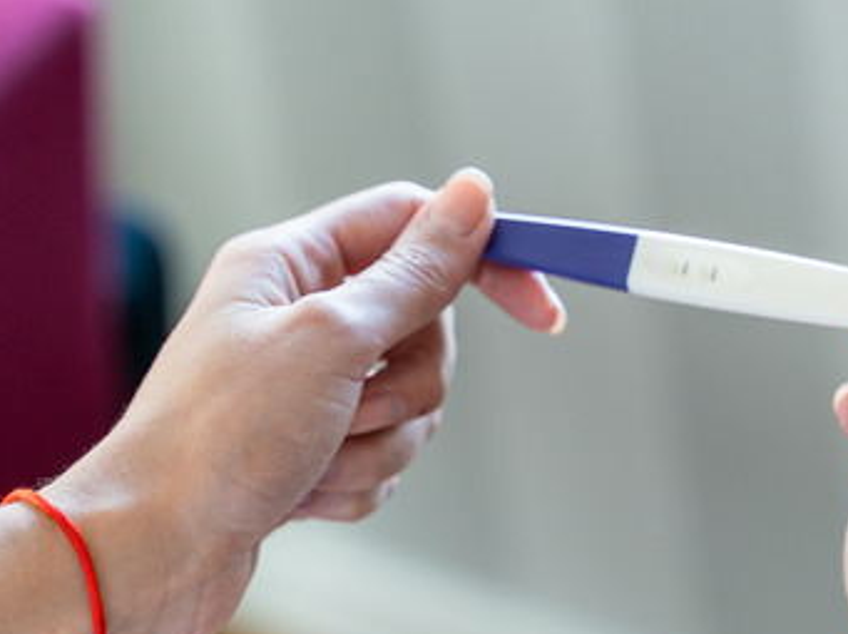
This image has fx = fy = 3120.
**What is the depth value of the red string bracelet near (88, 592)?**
82.5 cm

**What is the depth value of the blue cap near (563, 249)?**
85.2 cm

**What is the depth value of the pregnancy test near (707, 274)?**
82.5 cm

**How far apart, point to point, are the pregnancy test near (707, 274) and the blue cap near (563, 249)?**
4.8 cm

